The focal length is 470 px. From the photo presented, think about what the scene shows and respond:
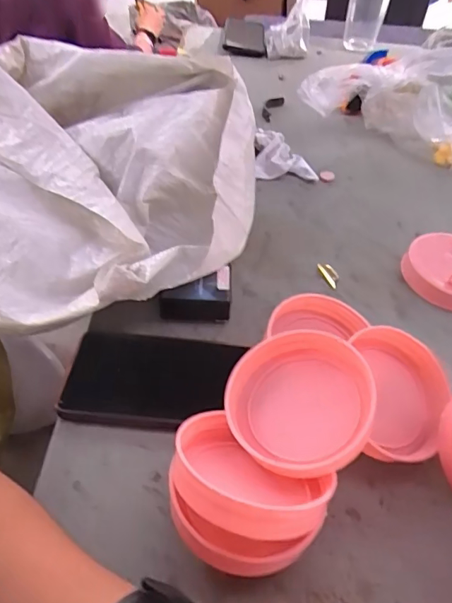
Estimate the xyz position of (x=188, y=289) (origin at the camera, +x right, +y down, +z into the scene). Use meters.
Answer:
(-0.032, -0.011, 0.416)

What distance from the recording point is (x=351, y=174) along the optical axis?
605mm

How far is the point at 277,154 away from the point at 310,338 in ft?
1.090

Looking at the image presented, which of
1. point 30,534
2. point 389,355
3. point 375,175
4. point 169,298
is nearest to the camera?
point 30,534

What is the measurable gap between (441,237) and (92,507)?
0.411m

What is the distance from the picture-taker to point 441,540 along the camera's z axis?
31.7 centimetres

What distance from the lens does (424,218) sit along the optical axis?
565mm

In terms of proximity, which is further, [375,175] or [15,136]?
[375,175]

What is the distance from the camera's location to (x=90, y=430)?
0.354 meters

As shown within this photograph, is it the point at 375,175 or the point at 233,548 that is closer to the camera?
the point at 233,548

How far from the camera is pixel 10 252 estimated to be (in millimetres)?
449

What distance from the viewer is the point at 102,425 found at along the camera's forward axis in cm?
35.6

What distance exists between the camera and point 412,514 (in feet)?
1.067

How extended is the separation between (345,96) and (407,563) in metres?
0.567

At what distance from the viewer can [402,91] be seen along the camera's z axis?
62.7 centimetres

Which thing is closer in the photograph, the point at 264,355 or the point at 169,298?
the point at 264,355

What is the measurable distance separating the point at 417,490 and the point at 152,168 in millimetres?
368

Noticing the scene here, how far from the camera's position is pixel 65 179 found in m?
0.490

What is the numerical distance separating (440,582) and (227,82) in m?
0.599

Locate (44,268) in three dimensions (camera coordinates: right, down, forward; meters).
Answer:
(-0.169, -0.031, 0.446)

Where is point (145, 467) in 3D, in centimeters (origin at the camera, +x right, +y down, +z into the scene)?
(-5.6, 11.6, 33.7)

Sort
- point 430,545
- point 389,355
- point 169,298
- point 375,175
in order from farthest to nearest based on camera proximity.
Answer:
point 375,175 > point 169,298 > point 389,355 > point 430,545

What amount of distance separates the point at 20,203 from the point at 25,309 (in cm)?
13.3
